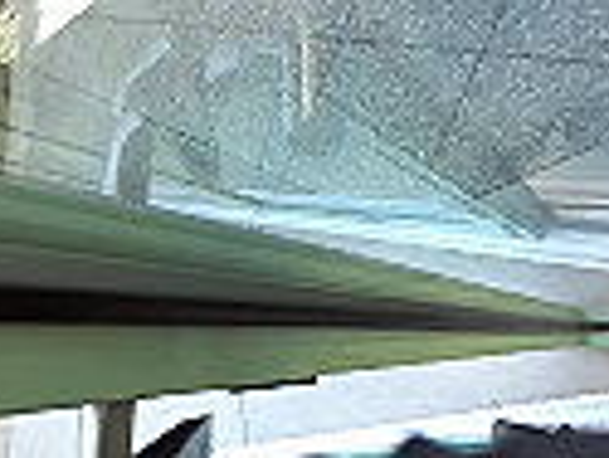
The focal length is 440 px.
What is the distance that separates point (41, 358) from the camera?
16.1cm

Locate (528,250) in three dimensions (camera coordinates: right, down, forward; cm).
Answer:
(51.0, 5.0, 101.7)

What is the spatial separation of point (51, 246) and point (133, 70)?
0.329m

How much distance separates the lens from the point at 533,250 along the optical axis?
1.011m

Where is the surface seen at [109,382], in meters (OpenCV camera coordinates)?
(-0.082, 0.065, 0.182)

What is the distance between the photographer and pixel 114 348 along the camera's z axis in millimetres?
184

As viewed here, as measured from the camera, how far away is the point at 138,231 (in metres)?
0.205

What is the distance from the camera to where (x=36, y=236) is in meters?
0.171

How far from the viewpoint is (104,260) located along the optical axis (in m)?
0.190

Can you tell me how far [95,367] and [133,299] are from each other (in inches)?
1.25

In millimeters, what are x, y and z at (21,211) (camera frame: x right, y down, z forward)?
(-112, -7, 170)

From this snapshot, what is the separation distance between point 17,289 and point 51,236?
26 millimetres

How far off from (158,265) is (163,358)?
0.140 feet

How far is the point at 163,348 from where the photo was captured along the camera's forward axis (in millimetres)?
200

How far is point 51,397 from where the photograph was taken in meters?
0.163

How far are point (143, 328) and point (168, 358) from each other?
0.062 feet

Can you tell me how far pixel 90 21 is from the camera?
1.188 feet
